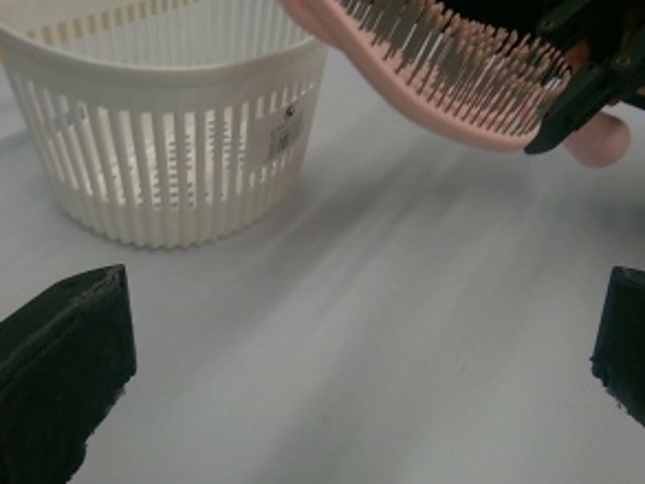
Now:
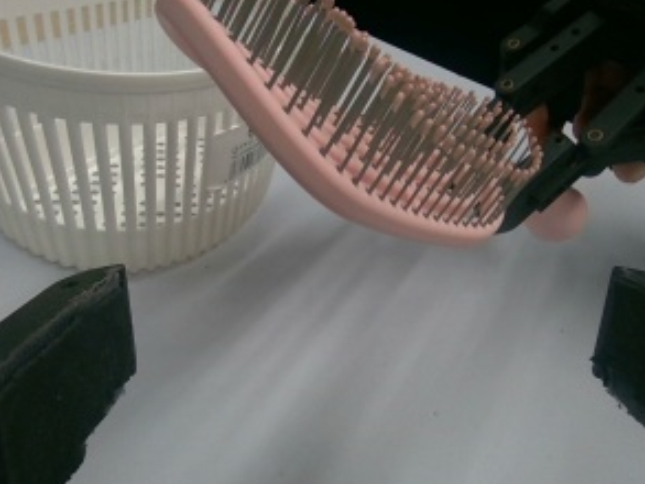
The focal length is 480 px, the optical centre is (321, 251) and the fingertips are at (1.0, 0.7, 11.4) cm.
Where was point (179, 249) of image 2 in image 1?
[224, 225]
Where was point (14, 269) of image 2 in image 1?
[77, 248]
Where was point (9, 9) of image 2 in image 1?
[81, 9]
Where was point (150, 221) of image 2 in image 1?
[199, 200]
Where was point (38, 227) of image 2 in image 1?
[101, 209]
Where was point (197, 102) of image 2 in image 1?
[241, 90]
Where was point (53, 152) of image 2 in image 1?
[117, 139]
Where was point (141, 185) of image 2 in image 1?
[189, 169]
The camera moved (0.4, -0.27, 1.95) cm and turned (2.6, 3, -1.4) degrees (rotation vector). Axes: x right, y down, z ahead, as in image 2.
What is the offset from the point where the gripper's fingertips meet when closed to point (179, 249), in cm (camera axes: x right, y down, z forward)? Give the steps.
In image 1: (224, 225)
Lens distortion: small
With the camera's turn undone = (224, 225) rotated by (-2.6, -3, 1.4) degrees = (198, 244)
Parallax in x = 198 - 179 = 19 px
Pixels from centre = 198 - 321 = -123 px
Depth = (focal length * move right - pixels from centre * move ahead) / parallax = (480 * 0.4 - (-123) * 1.95) / 19 = (192 - (-239.85)) / 19 = 431.85 / 19 = 22.7 cm
Right of the camera = (x - centre x) * depth / focal length = (179 - 321) * 22.7 / 480 = -6.7 cm
Down from the camera = (y - centre y) * depth / focal length = (249 - 251) * 22.7 / 480 = -0.1 cm
Offset = (right, down, depth) - fingertips = (-6.7, -0.1, 22.7) - (1.0, 0.7, 11.4) = (-7.7, -0.8, 11.3) cm
Between the fingers? no
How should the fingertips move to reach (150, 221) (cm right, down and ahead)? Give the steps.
In image 1: (199, 200)
Lens distortion: small
With the camera's turn undone = (199, 200) rotated by (-2.6, -3, 1.4) degrees = (173, 218)
Parallax in x = 173 - 150 = 23 px
Pixels from centre = 173 - 321 = -148 px
Depth = (focal length * move right - pixels from centre * move ahead) / parallax = (480 * 0.4 - (-148) * 1.95) / 23 = (192 - (-288.6)) / 23 = 480.6 / 23 = 20.9 cm
Right of the camera = (x - centre x) * depth / focal length = (150 - 321) * 20.9 / 480 = -7.4 cm
Down from the camera = (y - centre y) * depth / focal length = (221 - 251) * 20.9 / 480 = -1.3 cm
Offset = (right, down, depth) - fingertips = (-7.4, -1.3, 20.9) - (1.0, 0.7, 11.4) = (-8.4, -2.0, 9.5) cm
Between the fingers? no
